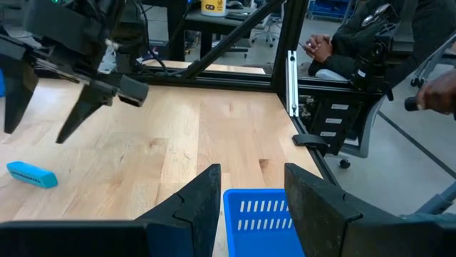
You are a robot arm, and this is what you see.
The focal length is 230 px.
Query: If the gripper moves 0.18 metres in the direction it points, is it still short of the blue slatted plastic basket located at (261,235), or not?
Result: no
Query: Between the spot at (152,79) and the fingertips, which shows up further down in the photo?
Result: In the photo, the fingertips appear further down.
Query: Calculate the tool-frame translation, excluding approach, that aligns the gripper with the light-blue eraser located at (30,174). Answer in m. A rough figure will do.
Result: The sideways and vertical offset from the gripper's axis to the light-blue eraser located at (30,174) is 0.23 metres left and 0.08 metres down.
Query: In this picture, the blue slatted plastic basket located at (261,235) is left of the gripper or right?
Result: Right for the blue slatted plastic basket located at (261,235).
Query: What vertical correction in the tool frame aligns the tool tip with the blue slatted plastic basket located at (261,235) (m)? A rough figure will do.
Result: Jog 0.13 metres down.
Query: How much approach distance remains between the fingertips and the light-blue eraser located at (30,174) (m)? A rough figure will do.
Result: The light-blue eraser located at (30,174): 0.13 metres.
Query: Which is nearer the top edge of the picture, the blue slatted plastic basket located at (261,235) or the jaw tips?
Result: The jaw tips are nearer the top of the picture than the blue slatted plastic basket located at (261,235).
